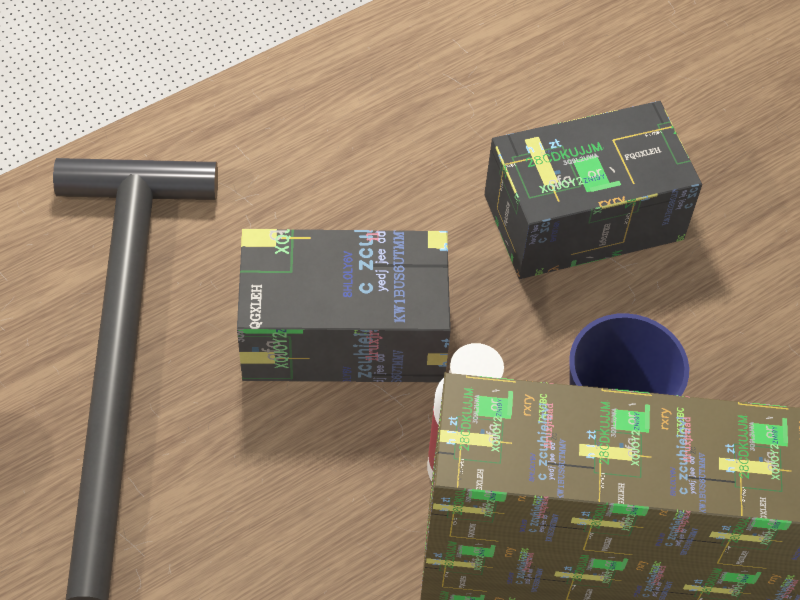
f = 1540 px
[request] how much behind the surface at (789,503) is the box at pixel (590,189)
[inches]
[reply] 8.8 inches
[request] Give me the range from the camera to the hammer at pixel (117,340). [inches]
[reply] 38.8 inches
[request] From this vantage point, how far off is the surface at (739,191) in inches?
[reply] 43.2 inches
[request] Please tell me the depth of the surface at (66,581) as seen from the camera. [inches]
[reply] 36.4 inches
